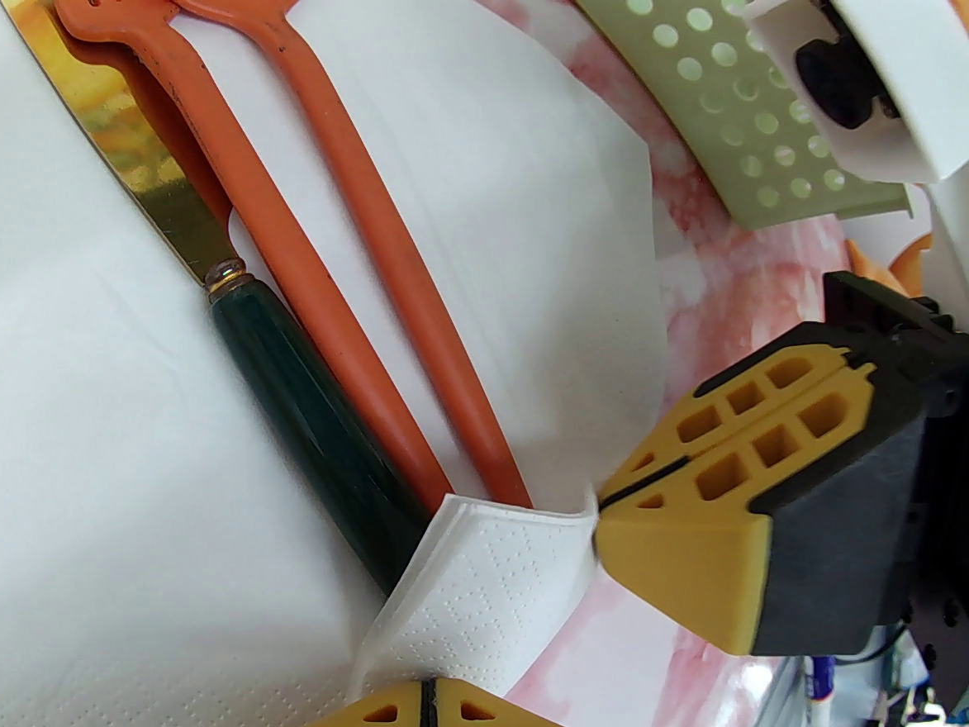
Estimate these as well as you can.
Before grasping, the arm should get the knife at (309,420) into the image centre. Should the camera yaw right or left?
Answer:
left
If this image were a map with north pointing down, which of the knife at (309,420) or the utensils at (399,264) would lie further north?
Answer:
the knife
Turning the camera which way, right or left, would fail to move the knife at (309,420) toward the centre of the frame?
Answer:
right
